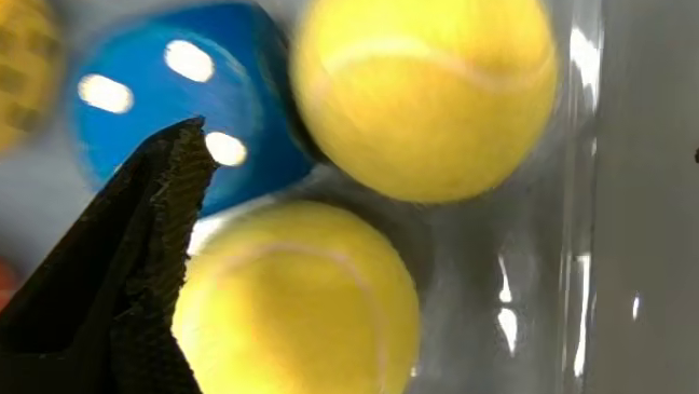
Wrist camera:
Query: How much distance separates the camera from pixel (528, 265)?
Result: about 223 millimeters
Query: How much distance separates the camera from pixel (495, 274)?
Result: about 224 millimeters
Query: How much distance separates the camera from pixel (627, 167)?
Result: about 210 millimeters
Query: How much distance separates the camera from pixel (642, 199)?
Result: about 208 millimeters
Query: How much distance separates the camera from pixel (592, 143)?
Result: about 215 millimeters
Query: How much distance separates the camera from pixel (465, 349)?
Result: about 230 millimeters
